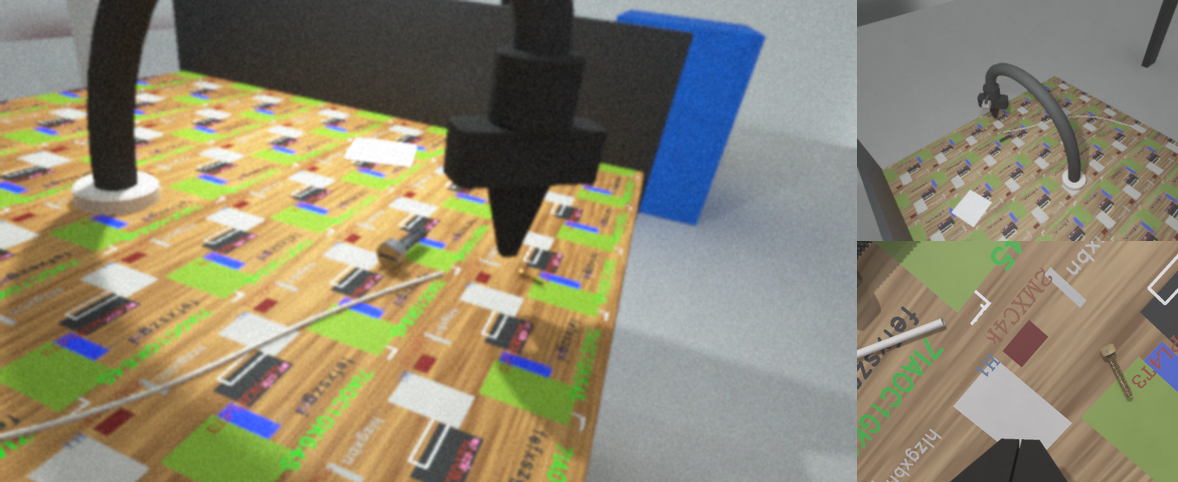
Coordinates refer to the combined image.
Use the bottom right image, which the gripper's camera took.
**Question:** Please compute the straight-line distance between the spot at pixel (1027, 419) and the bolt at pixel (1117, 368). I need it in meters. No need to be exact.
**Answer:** Approx. 0.06 m

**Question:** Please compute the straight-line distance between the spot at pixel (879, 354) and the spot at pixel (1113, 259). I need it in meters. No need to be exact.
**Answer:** Approx. 0.13 m

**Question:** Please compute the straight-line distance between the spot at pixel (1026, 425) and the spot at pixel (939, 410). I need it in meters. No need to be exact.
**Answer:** Approx. 0.05 m

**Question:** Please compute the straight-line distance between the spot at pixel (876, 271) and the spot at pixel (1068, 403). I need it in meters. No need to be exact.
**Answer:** Approx. 0.12 m

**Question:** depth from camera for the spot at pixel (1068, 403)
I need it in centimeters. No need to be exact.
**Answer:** Approx. 17 cm

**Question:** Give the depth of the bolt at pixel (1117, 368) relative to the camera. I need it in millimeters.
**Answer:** Approx. 156 mm

